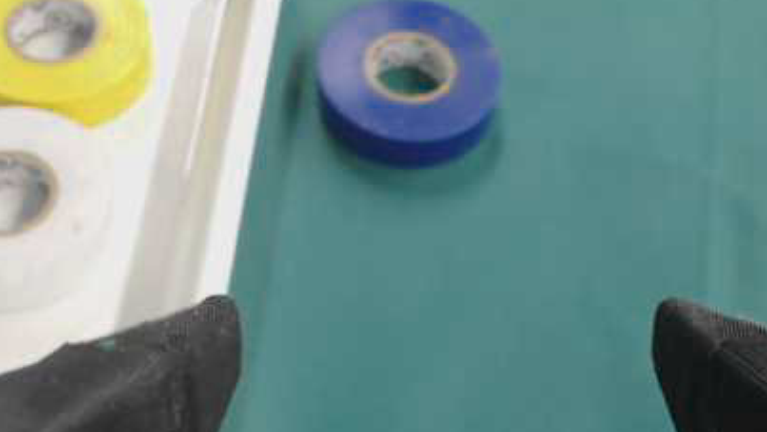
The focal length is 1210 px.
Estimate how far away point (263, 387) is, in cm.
43.4
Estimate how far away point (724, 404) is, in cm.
13.5
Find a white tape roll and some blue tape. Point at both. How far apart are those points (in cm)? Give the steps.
White tape roll: pixel (2, 200), depth: about 45.2 cm
Blue tape: pixel (393, 128), depth: about 47.5 cm
Difference across the image: about 14.8 cm
Depth difference = 47.5 - 45.2 = 2.3 cm
Distance = sqrt(difference across the image^2 + depth difference^2) = sqrt(14.8^2 + 2.3^2) = 15.0 cm
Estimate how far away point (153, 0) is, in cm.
51.5
